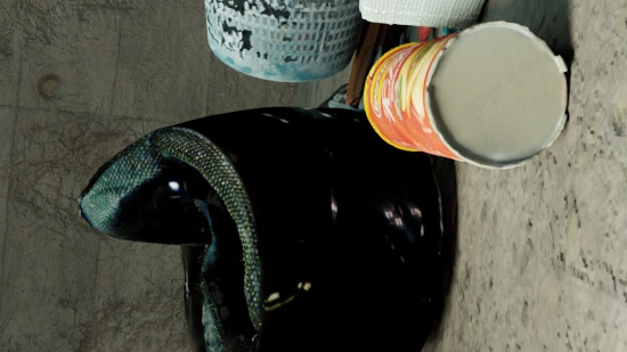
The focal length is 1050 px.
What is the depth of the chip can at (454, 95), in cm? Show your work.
Edge pixels: (363, 97), (568, 98)
Actual size across the line of sight ≈ 11.5 cm
Size in the image = sqrt((568 - 363)^2 + (98 - 97)^2) = 205 px
Depth = focal length * actual size / size in the image = 1050 * 11.5 / 205 = 58.9 cm
